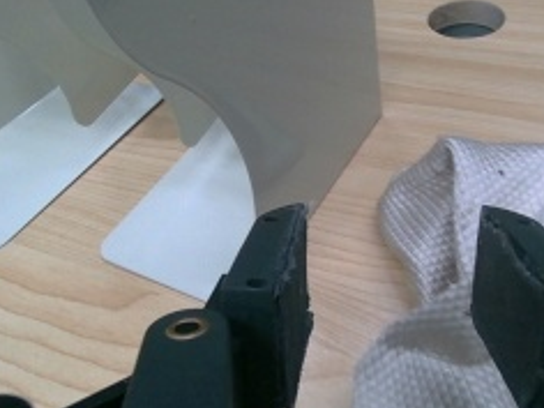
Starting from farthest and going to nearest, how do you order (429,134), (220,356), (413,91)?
(413,91)
(429,134)
(220,356)

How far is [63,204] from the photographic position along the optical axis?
0.915 feet

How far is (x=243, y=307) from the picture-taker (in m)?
0.075

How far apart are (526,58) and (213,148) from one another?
18.7 cm

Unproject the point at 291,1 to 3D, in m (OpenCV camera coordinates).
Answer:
(0.008, -0.072, 0.183)

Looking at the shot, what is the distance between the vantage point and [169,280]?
0.226 meters

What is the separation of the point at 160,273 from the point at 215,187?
5.3 cm

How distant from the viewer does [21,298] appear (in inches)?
9.43

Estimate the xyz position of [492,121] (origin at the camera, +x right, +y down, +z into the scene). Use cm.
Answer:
(11.4, -4.3, 24.8)

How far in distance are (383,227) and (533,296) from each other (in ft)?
0.411

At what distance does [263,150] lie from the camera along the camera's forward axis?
0.195m

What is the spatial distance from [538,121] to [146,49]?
19.5 centimetres

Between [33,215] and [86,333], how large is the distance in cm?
8.8

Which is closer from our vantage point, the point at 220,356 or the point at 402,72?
the point at 220,356

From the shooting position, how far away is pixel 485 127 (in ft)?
0.805

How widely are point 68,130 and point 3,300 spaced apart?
120 mm

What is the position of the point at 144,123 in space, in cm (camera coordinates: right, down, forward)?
(-7.3, -4.7, 31.3)

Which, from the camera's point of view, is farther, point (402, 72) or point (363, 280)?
point (402, 72)

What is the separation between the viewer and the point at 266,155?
0.196 meters

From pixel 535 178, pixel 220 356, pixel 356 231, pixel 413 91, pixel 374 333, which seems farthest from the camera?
pixel 413 91

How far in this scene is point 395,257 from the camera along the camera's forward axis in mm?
205

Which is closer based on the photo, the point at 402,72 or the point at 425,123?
the point at 425,123

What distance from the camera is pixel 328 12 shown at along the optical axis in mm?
203
